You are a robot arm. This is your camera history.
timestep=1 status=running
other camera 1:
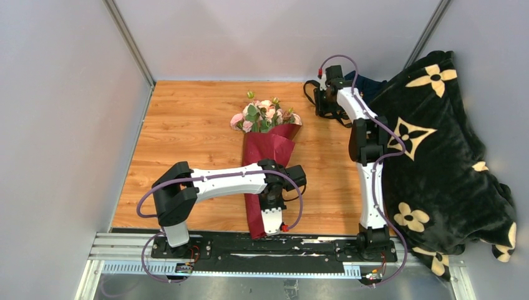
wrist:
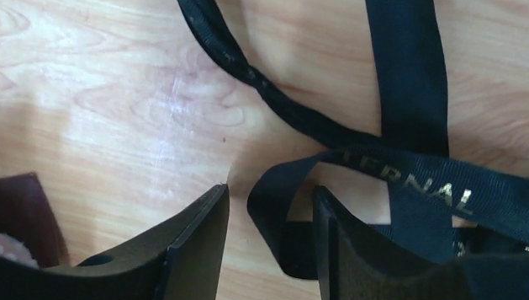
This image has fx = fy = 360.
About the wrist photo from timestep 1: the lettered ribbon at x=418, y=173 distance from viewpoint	12.8 centimetres
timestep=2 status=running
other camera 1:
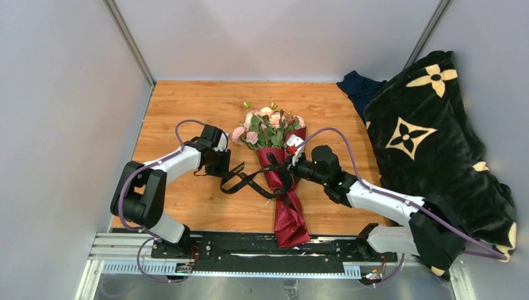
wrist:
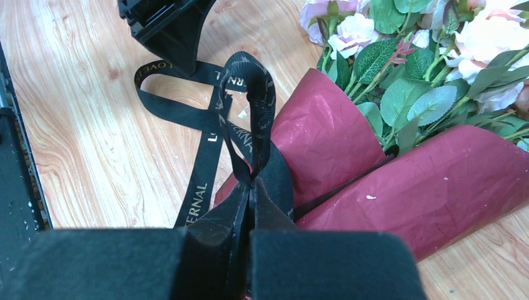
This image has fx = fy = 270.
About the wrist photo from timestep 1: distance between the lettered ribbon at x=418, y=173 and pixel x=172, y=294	9.3 centimetres
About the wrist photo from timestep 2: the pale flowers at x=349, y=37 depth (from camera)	28.1 centimetres
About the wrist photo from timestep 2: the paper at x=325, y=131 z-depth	20.5 centimetres
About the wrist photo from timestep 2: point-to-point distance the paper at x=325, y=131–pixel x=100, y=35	33.3 centimetres
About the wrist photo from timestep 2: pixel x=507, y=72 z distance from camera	20.6 centimetres
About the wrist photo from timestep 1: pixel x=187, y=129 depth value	14.9 centimetres
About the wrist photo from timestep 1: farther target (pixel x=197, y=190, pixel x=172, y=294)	pixel x=197, y=190
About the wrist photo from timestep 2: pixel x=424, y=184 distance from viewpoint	19.2 centimetres
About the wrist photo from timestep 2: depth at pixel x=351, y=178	20.3 centimetres
